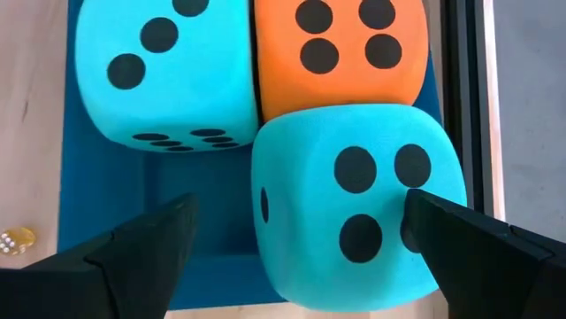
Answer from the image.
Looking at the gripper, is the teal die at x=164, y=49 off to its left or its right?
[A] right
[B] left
B
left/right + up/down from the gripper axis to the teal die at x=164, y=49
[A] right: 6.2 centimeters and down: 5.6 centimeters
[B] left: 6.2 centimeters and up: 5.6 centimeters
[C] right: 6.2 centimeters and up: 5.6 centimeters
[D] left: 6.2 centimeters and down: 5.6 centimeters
B
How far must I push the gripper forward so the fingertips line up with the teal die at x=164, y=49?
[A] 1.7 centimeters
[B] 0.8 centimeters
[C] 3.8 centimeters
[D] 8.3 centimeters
C
